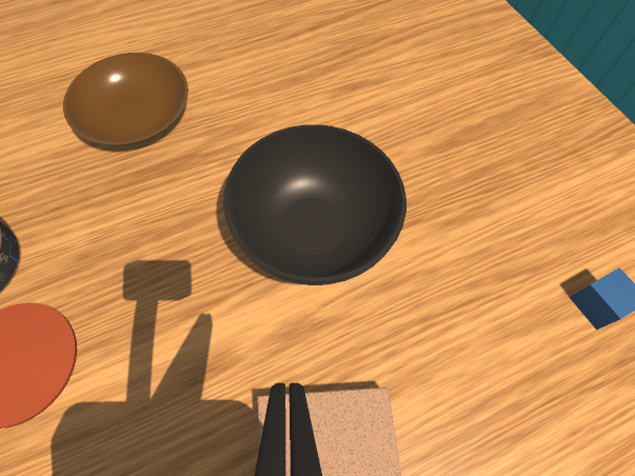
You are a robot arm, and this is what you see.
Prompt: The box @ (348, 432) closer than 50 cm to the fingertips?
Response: Yep

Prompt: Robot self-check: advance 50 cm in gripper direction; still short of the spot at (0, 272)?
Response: Nope

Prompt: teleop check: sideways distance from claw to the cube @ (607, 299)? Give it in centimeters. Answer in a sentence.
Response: The left-right offset of the cube @ (607, 299) with respect to the end effector is 23.8 cm to the right.

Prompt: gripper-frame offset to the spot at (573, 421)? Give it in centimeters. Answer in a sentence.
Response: For the jaws to reach the spot at (573, 421), they need to travel 20.4 cm to the right, 17.9 cm down and 14.4 cm forward.

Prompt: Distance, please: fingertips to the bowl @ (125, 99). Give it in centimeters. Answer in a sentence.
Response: Right now, the bowl @ (125, 99) is 42.5 cm from the gripper tips.

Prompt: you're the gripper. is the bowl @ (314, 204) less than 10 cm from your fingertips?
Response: Nope

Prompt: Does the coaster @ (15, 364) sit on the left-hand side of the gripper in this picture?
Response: Yep

